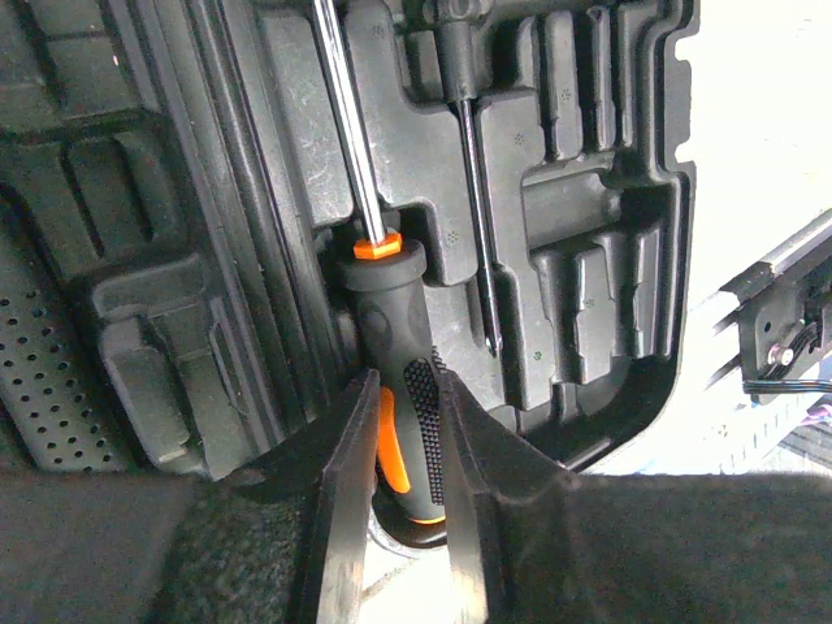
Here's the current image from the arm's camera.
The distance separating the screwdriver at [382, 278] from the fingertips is 1.3 in.
